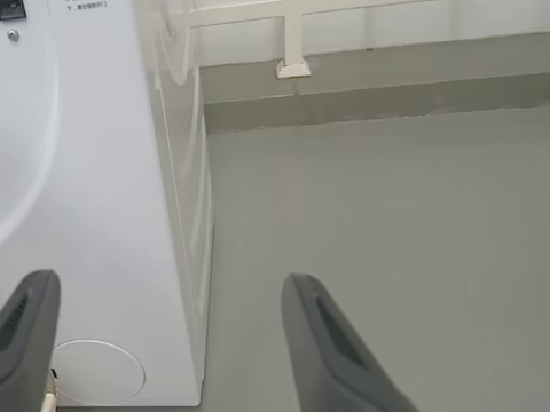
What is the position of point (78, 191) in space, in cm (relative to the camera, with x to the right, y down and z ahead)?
(-16.0, -1.1, 44.6)

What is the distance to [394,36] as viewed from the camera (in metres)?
1.341

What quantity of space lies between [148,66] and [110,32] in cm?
4.0

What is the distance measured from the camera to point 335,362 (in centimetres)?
8.9

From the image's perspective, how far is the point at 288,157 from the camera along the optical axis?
1.123 m

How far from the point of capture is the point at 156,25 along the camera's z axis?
17.06 inches

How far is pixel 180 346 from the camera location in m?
0.548

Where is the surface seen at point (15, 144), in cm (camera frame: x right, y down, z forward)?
(-21.2, -5.0, 43.8)

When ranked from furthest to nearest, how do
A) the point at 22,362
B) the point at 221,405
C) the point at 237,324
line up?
1. the point at 237,324
2. the point at 221,405
3. the point at 22,362

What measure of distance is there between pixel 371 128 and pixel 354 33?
0.854 ft

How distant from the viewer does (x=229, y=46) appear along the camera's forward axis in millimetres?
1261

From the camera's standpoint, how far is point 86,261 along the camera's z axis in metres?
0.486

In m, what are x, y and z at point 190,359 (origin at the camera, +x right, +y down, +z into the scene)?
(-0.083, 0.153, 0.560)

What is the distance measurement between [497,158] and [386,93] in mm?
253

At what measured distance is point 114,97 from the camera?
40.6 cm

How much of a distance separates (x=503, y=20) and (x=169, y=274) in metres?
1.111

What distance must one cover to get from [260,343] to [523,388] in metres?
0.275

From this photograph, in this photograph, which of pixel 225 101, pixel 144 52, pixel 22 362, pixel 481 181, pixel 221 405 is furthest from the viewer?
pixel 225 101

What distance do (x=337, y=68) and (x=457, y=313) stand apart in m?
0.700

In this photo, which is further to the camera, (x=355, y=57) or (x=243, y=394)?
(x=355, y=57)

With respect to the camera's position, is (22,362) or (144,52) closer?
(22,362)

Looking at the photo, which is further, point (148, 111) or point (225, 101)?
point (225, 101)

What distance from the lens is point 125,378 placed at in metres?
0.571
